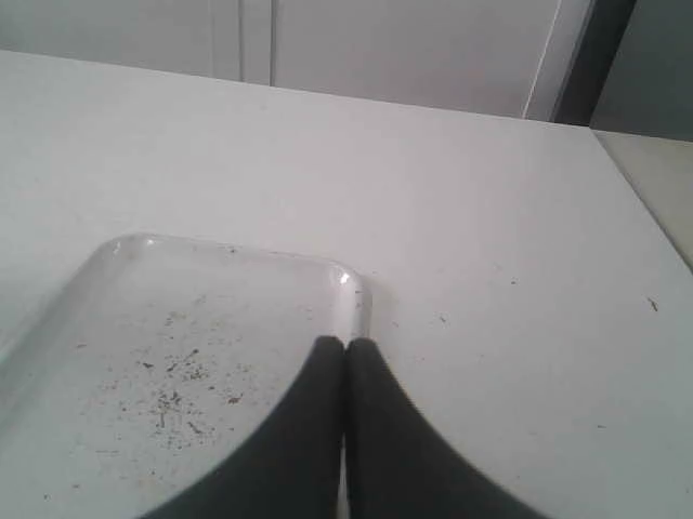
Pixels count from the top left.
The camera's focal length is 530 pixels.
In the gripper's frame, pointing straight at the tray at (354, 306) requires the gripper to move down.
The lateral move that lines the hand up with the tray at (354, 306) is 0.010 metres right.
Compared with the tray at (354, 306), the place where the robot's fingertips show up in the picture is lower.
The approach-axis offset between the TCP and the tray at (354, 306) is 0.225 metres.
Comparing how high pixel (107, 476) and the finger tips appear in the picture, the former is lower.
